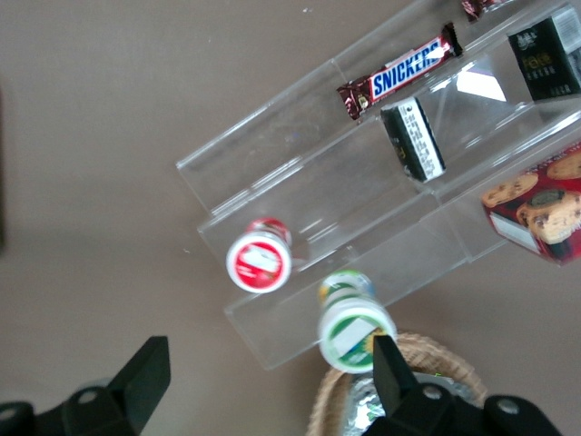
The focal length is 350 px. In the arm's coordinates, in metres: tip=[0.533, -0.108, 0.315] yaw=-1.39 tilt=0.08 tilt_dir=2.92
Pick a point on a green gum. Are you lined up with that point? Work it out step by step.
Green gum: at (355, 331)
Where the gripper would land: (294, 220)
Offset right in the image: about 0.050 m
Offset up in the image: about -0.052 m
Image right, in the arm's axes = (cos(yaw), sin(yaw)) = (cos(-1.39), sin(-1.39)) = (0.180, -0.984)
Image up, in the arm's axes = (-sin(yaw), cos(yaw)) = (0.984, 0.180)
Move = offset right * image right + offset up * image up = 0.050 * (0.180, -0.984) + (-0.052) * (0.984, 0.180) = (-0.042, -0.059) m
Goal = tip + move = (0.533, -0.108) + (-0.042, -0.059) = (0.491, -0.167) m
Distance to move = sqrt((-0.042)^2 + (-0.059)^2) = 0.072 m
Lined up (within 0.02 m)? 0.072 >= 0.02, so no
